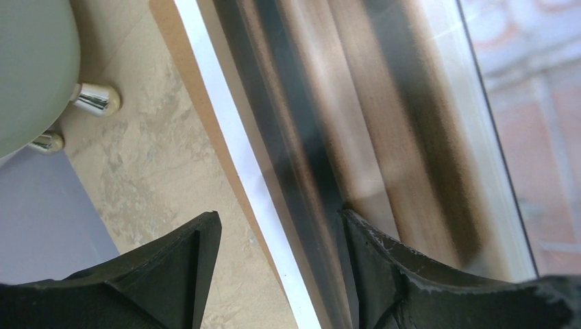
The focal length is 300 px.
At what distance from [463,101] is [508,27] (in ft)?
0.091

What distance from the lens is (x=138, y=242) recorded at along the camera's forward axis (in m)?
0.276

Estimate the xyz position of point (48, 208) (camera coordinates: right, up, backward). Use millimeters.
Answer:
(-305, -51, -360)

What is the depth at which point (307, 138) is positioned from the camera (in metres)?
0.154

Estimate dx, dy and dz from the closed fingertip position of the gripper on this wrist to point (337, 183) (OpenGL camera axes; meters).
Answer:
(0.030, 0.017, -0.005)

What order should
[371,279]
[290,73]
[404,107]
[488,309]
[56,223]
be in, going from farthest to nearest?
[56,223]
[290,73]
[404,107]
[371,279]
[488,309]

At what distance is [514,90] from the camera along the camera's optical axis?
10.5cm

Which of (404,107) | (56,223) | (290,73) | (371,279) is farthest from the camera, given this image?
(56,223)

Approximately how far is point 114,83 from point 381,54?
0.205 meters

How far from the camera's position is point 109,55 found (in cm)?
22.0

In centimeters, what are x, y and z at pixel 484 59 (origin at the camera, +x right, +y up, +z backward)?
(7.0, 4.0, -10.8)

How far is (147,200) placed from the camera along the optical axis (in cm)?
24.8

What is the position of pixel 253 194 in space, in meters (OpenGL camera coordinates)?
(-0.026, -0.017, -0.185)

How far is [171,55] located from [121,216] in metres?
0.173

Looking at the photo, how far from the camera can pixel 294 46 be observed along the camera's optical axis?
14.4 centimetres

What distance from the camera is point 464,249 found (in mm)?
130

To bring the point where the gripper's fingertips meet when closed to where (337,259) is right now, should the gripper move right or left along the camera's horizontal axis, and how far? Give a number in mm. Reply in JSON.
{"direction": "right", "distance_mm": 32}

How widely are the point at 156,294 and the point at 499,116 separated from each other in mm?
131

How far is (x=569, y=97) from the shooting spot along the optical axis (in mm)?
99

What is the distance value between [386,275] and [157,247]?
0.234 ft

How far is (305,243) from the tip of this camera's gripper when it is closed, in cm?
3.6

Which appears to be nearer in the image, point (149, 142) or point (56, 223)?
point (149, 142)

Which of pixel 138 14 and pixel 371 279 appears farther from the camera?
pixel 138 14

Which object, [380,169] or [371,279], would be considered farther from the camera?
[380,169]

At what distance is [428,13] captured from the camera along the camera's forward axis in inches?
4.42

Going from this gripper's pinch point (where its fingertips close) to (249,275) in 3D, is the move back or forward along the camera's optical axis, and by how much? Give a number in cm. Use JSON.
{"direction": "forward", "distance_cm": 6.0}

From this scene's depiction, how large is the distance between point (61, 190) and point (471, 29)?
1.335 feet
